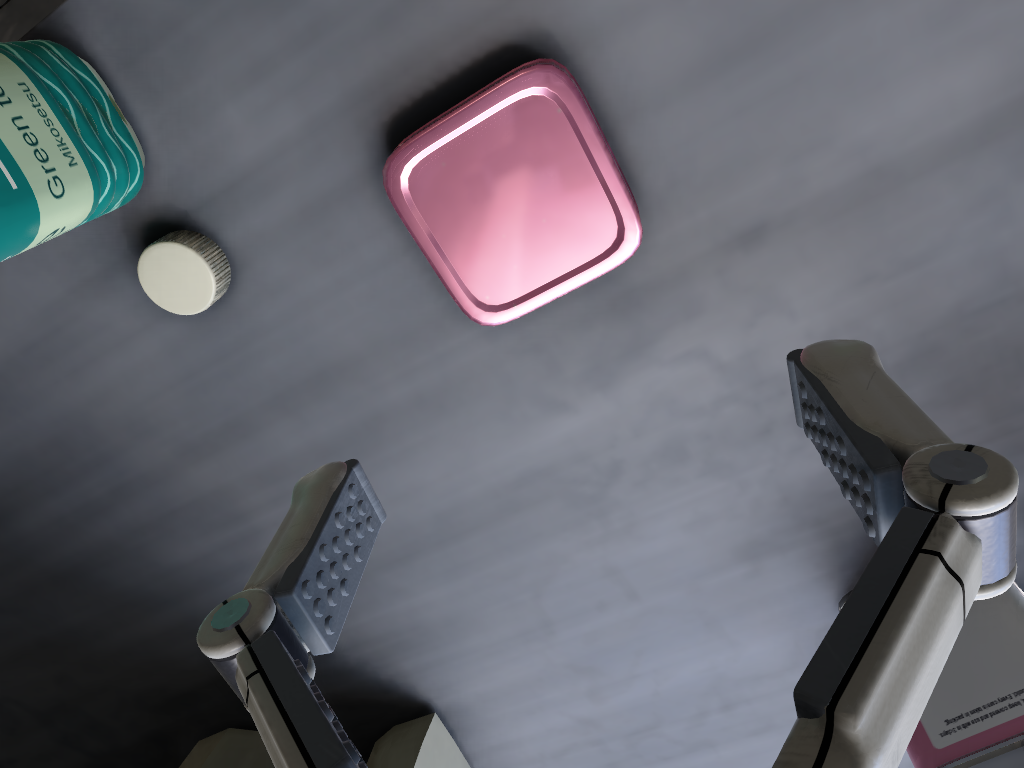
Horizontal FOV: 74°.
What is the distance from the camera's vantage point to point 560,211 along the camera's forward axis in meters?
0.244

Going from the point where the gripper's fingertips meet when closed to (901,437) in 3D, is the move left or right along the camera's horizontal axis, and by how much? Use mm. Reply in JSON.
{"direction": "right", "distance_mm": 41}

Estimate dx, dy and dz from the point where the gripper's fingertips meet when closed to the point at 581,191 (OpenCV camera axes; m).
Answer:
(0.014, -0.080, 0.112)

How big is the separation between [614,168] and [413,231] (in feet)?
0.247

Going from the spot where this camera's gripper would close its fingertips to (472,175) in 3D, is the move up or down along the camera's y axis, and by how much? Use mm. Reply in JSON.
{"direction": "up", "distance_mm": 86}

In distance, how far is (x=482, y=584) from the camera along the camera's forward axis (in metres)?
0.358

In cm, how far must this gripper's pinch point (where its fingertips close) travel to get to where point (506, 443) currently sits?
18.7

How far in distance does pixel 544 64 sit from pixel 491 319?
9.2 centimetres

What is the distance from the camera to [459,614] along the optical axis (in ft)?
1.213

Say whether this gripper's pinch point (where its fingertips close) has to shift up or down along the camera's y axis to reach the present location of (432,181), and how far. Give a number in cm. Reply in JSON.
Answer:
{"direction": "up", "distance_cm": 8.4}

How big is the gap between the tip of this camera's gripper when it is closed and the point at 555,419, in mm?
178

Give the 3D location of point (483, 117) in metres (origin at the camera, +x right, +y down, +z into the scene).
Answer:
(-0.010, -0.090, 0.230)

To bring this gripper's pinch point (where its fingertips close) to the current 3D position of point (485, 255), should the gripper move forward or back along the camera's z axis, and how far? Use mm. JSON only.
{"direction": "forward", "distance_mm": 125}

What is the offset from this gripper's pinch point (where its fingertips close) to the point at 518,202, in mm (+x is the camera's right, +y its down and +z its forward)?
(-8, -77, 115)

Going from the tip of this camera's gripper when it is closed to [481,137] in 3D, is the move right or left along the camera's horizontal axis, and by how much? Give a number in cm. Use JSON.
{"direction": "left", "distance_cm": 2.1}

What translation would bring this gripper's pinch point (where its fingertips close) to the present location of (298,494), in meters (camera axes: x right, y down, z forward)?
(-0.051, 0.008, 0.002)

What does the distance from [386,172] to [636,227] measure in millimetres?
91

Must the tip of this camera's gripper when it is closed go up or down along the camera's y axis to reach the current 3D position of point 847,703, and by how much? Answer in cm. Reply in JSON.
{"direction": "down", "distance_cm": 1.7}

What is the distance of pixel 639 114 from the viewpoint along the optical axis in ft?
0.798

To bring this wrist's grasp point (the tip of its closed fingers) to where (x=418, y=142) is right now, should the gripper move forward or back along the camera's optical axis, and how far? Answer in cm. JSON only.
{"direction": "forward", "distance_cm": 10.6}
